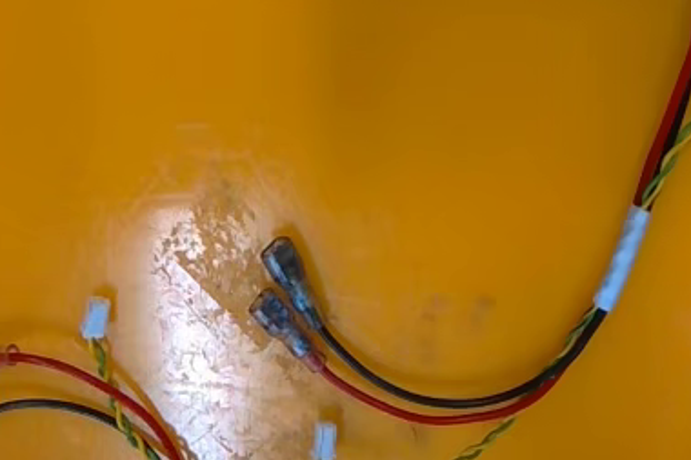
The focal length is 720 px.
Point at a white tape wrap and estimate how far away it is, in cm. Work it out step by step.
Position in the image: (635, 222)
Endpoints: (602, 310), (641, 210)
Size in the image = √((641 - 602)² + (310 - 210)²) = 107 px
True size ≈ 2.4 cm
Distance from the camera = focal length · true size / size in the image = 720 · 2.4 / 107 = 16.1 cm
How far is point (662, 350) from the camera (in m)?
0.166
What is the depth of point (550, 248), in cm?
16.0
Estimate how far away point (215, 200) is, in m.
0.160
